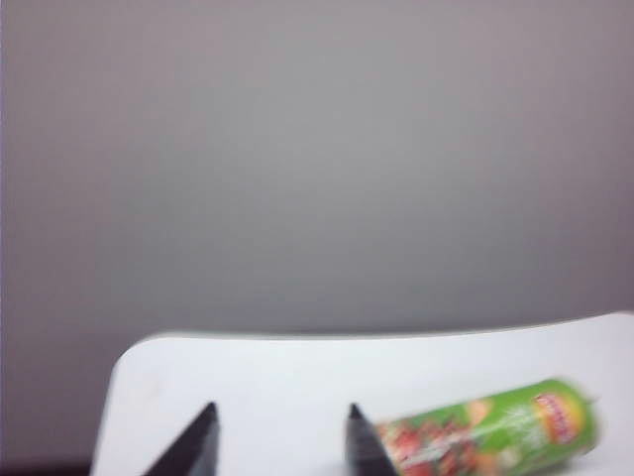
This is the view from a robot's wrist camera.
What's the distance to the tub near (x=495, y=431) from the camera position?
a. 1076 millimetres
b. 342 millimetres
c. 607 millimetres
b
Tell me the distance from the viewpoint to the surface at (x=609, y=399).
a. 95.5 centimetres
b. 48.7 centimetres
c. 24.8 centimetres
b
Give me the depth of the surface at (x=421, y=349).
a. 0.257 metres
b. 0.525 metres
b
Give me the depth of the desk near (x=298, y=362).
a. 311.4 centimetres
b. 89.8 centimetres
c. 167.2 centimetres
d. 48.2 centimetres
d
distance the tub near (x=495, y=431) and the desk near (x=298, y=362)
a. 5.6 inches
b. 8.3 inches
b
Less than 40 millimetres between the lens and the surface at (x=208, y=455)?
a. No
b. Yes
a
